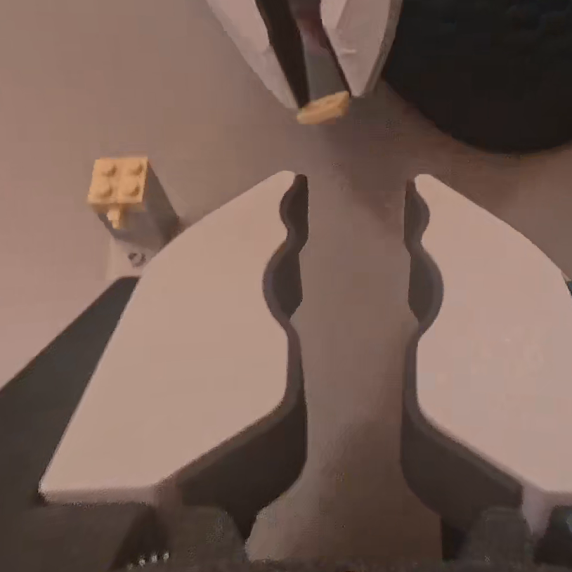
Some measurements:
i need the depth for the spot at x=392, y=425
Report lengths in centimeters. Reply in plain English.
Looks like 17.8 cm.
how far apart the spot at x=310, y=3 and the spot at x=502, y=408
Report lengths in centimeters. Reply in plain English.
approx 16.6 cm
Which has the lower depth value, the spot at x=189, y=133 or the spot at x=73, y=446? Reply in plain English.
The spot at x=73, y=446 is nearer.
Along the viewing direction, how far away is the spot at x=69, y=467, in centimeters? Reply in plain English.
7.1 cm or so.
